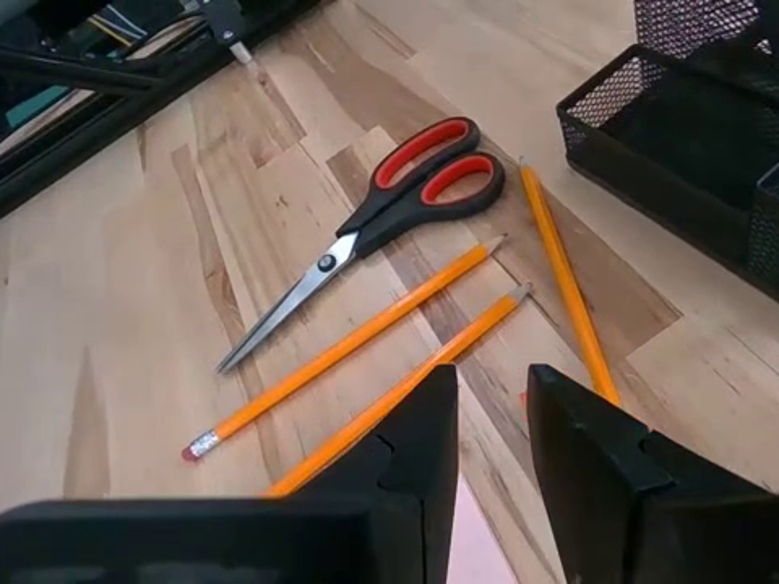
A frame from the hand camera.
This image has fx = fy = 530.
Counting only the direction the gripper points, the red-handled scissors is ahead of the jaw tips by 7.5 in.
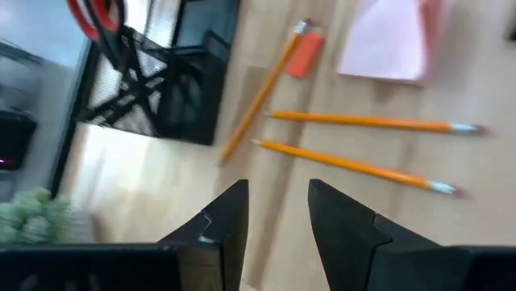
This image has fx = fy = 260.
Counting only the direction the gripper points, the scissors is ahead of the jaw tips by 7.0 in.
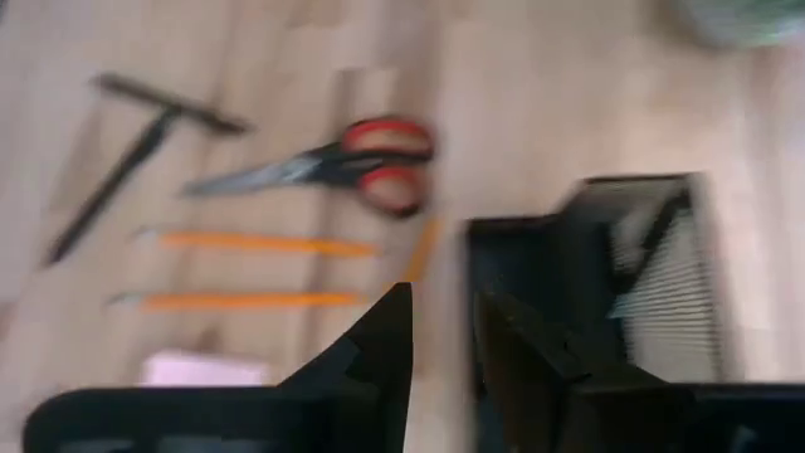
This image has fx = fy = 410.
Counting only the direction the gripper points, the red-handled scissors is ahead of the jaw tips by 7.7 in.
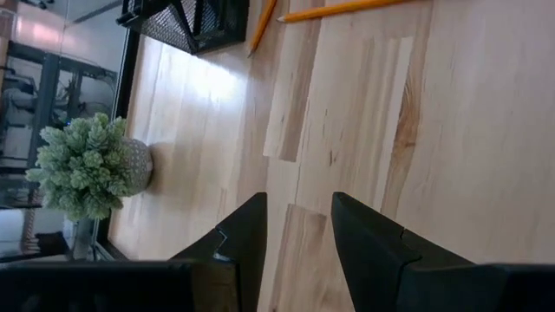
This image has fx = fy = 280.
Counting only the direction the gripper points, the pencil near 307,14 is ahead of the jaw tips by 8.0 in.
